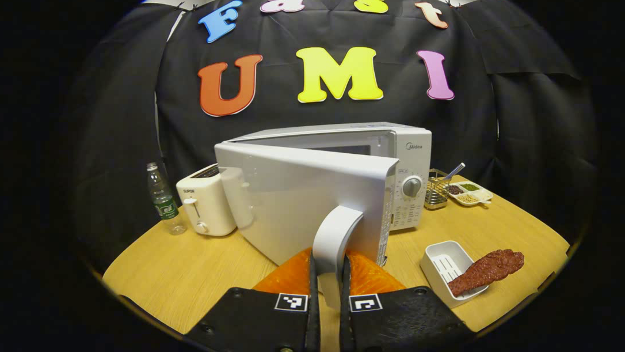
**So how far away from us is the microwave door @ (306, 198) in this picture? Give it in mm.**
roughly 148 mm

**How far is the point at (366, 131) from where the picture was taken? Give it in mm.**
roughly 297 mm

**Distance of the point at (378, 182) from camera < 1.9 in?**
no

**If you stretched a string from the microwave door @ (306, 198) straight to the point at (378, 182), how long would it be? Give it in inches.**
roughly 2.5 in

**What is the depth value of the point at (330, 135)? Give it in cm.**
roughly 30.2 cm

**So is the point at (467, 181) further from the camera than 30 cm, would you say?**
yes

